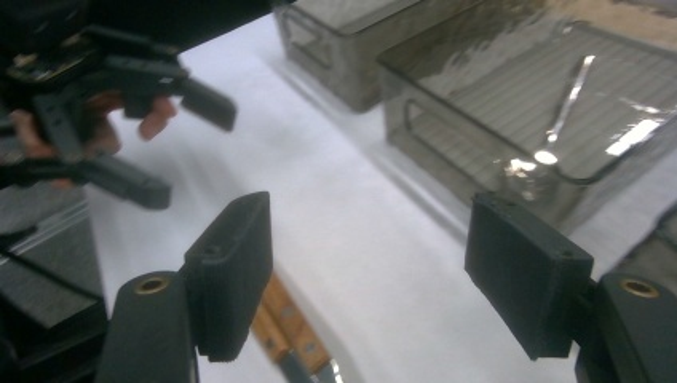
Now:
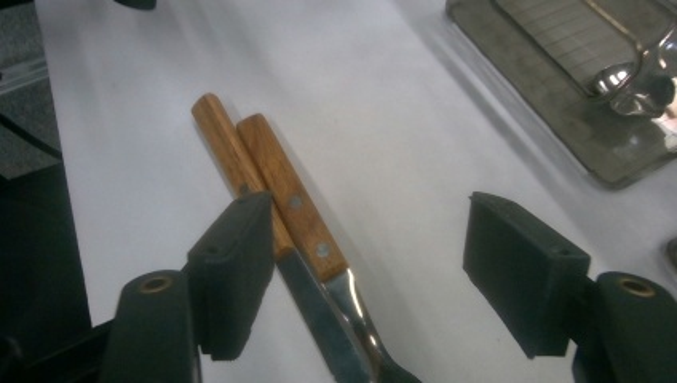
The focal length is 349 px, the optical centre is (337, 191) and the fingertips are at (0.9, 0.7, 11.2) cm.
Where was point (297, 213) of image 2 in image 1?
[289, 320]
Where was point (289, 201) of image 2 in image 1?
[282, 312]
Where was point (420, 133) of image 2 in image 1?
[379, 237]
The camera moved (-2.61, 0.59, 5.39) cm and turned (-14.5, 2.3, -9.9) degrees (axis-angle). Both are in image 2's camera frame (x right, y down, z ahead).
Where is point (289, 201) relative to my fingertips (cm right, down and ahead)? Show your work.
Same point in image 1: (282, 312)
Lens distortion: small
With the camera's turn undone = (282, 312) rotated by (14.5, -2.3, 9.9) degrees = (259, 208)
Parallax in x = 259 - 289 = -30 px
Pixels from centre = 259 - 337 = -78 px
Depth = (focal length * move right - pixels from centre * move ahead) / parallax = (349 * (-2.61) - (-78) * 5.39) / (-30) = (-910.89 - (-420.42)) / (-30) = -490.47 / (-30) = 16.3 cm
Right of the camera = (x - centre x) * depth / focal length = (289 - 337) * 16.3 / 349 = -2.2 cm
Down from the camera = (y - centre y) * depth / focal length = (201 - 191) * 16.3 / 349 = 0.5 cm
Offset = (right, down, depth) - fingertips = (-2.2, 0.5, 16.3) - (0.9, 0.7, 11.2) = (-3.1, -0.2, 5.1) cm
Between the fingers? no
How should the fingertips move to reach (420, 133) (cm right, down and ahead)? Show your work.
Same point in image 1: (379, 237)
Lens distortion: small
With the camera's turn undone = (379, 237) rotated by (14.5, -2.3, 9.9) degrees = (364, 154)
Parallax in x = 364 - 420 = -56 px
Pixels from centre = 364 - 337 = 27 px
Depth = (focal length * move right - pixels from centre * move ahead) / parallax = (349 * (-2.61) - 27 * 5.39) / (-56) = (-910.89 - 145.53) / (-56) = -1056.42 / (-56) = 18.9 cm
Right of the camera = (x - centre x) * depth / focal length = (420 - 337) * 18.9 / 349 = 4.5 cm
Down from the camera = (y - centre y) * depth / focal length = (133 - 191) * 18.9 / 349 = -3.1 cm
Offset = (right, down, depth) - fingertips = (4.5, -3.1, 18.9) - (0.9, 0.7, 11.2) = (3.6, -3.8, 7.7) cm
Between the fingers? no
